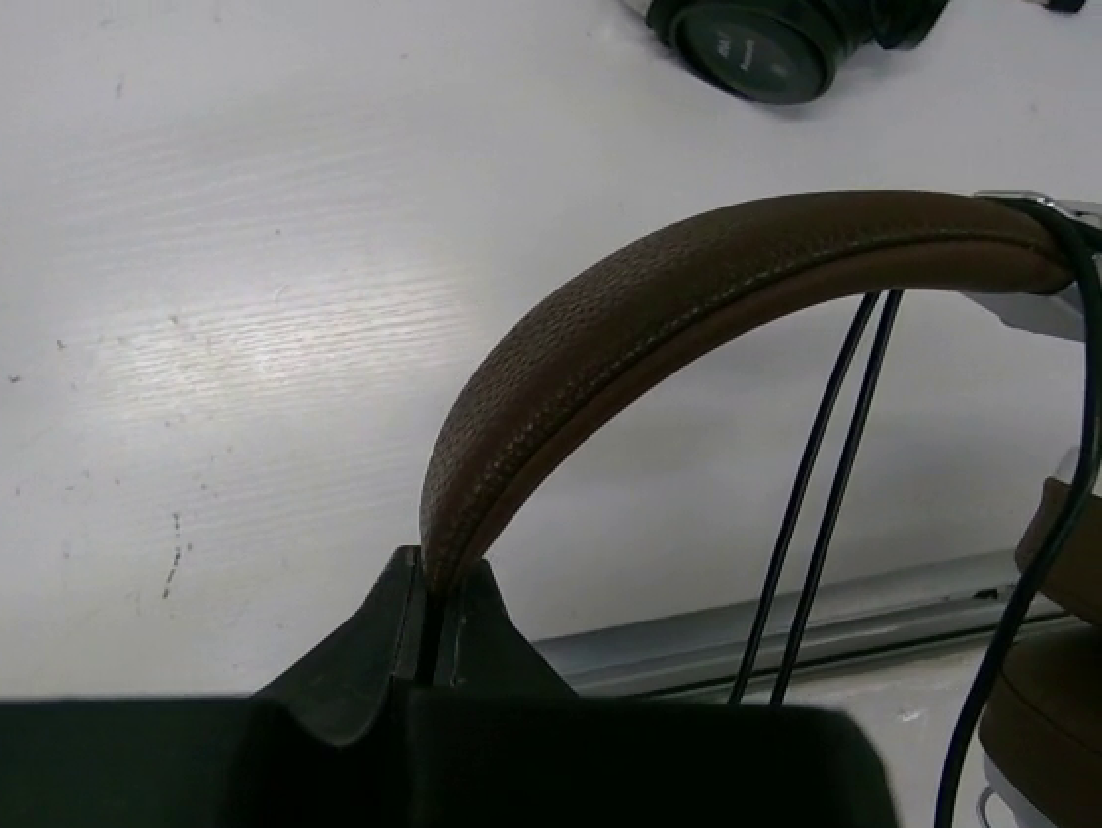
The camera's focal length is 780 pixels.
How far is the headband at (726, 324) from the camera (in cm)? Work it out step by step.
Actual size: about 9.3 cm
Edge pixels: (427, 469), (984, 200)
Size in the image = sqrt((984 - 427)^2 + (469 - 200)^2) = 619 px
Depth = focal length * actual size / size in the image = 780 * 9.3 / 619 = 11.7 cm
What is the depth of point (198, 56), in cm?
32.1
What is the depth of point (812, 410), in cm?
34.9
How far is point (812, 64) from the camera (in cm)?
28.1
